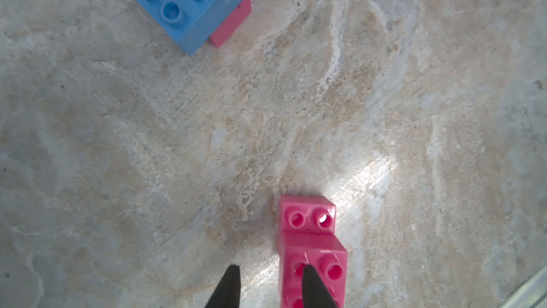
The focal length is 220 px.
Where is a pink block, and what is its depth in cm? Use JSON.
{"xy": [242, 11], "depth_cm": 12.8}
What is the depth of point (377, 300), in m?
0.149
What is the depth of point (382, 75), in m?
0.145
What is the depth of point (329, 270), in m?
0.102
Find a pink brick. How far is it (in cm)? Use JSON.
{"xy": [316, 249], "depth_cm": 10.2}
